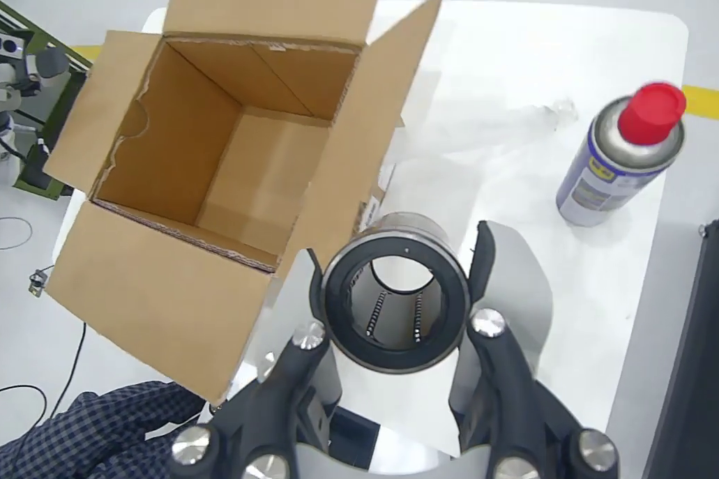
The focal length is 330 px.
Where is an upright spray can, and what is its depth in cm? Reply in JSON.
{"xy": [616, 169], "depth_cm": 24.4}
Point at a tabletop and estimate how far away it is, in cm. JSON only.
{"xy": [529, 51], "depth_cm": 43.9}
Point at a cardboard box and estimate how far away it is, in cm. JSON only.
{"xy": [270, 155], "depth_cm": 51.5}
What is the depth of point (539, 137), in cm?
41.3
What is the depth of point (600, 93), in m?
0.401
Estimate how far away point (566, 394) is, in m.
0.359
